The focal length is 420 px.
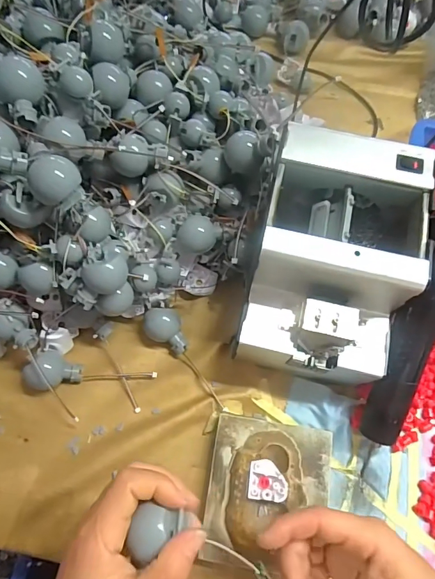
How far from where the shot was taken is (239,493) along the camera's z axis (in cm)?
34.8

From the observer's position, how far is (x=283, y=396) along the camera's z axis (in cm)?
40.5

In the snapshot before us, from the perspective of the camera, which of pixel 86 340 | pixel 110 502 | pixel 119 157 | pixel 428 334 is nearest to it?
pixel 110 502

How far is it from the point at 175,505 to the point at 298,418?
0.183m

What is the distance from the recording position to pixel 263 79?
496mm

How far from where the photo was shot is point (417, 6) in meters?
0.611

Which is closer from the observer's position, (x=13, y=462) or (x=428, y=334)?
(x=428, y=334)

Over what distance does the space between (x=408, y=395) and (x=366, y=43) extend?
0.519 m

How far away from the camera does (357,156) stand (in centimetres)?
34.0

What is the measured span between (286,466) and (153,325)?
17.5 cm

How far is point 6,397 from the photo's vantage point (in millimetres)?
403

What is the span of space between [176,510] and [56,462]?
182mm

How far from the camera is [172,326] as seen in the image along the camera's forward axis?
40.9cm

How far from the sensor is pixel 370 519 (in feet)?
0.847

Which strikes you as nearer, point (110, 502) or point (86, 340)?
point (110, 502)

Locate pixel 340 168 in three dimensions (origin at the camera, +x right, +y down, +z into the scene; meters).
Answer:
(0.101, -0.099, 0.340)

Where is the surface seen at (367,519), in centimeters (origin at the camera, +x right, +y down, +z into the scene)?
(9.3, 14.3, 25.8)

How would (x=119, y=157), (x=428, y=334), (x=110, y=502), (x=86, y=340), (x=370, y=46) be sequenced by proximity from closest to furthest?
1. (x=110, y=502)
2. (x=428, y=334)
3. (x=119, y=157)
4. (x=86, y=340)
5. (x=370, y=46)

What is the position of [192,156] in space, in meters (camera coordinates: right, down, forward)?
(-0.022, -0.121, 0.378)

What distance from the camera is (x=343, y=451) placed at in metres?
0.387

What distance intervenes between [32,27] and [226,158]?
0.769 feet

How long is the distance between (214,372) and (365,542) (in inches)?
7.99
